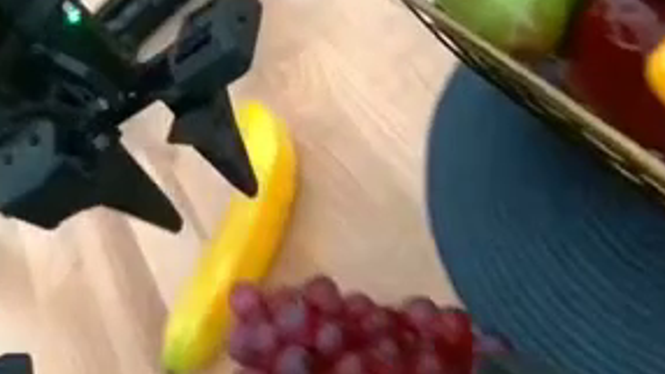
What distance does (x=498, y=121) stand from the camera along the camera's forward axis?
0.426m

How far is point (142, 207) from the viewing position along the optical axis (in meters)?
0.428

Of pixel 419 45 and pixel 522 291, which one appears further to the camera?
pixel 419 45

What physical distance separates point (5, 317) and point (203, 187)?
19.2 cm

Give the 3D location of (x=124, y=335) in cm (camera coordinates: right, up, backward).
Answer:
(-13.5, -9.6, -46.8)

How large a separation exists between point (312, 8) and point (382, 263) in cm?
23.2

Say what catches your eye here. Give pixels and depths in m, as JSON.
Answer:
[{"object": "banana", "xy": [233, 235], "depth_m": 0.425}]

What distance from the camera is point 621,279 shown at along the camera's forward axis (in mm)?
347

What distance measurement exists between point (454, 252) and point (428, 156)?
0.065 metres

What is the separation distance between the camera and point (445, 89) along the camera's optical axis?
17.96 inches

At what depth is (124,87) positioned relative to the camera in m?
0.354

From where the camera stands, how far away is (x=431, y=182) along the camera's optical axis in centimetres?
42.3

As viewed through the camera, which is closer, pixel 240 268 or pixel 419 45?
pixel 240 268

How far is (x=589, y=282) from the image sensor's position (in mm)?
353

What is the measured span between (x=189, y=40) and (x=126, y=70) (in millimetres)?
43

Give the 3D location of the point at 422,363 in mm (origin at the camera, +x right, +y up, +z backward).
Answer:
(37, -76, -328)

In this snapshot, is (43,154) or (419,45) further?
(419,45)

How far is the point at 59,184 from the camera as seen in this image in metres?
0.309
